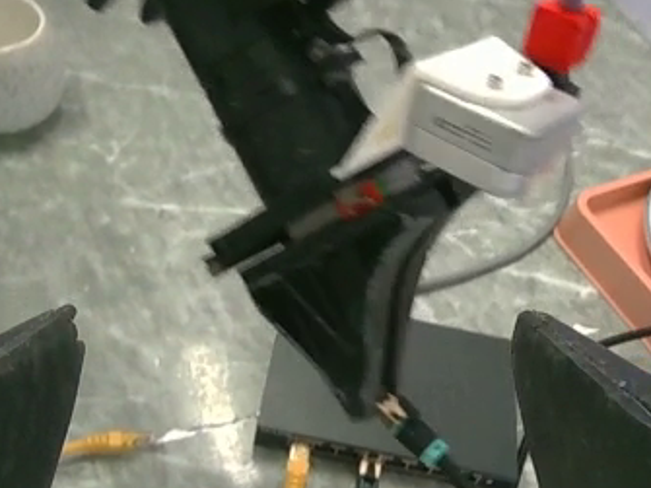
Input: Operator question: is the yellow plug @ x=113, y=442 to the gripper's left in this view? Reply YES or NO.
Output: YES
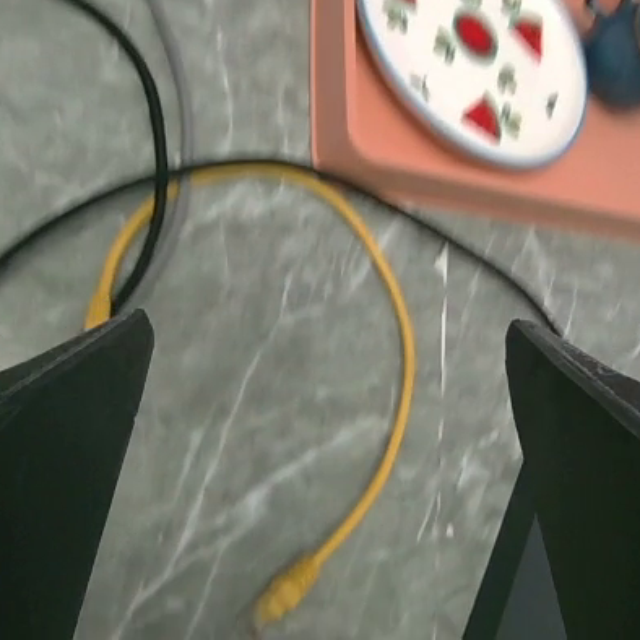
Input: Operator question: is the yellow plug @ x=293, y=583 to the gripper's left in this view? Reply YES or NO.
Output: YES
